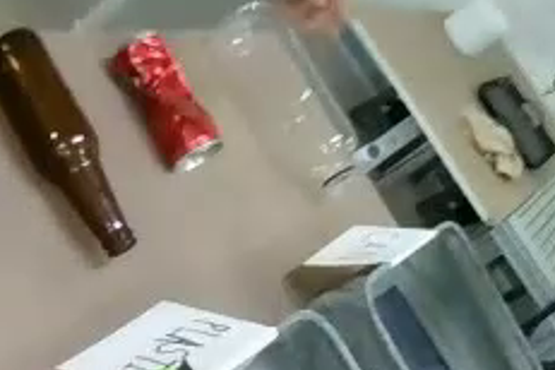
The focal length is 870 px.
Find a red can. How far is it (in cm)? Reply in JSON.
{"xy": [145, 66], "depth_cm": 78.1}
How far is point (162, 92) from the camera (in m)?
0.777
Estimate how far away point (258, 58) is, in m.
1.048
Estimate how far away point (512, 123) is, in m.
2.291
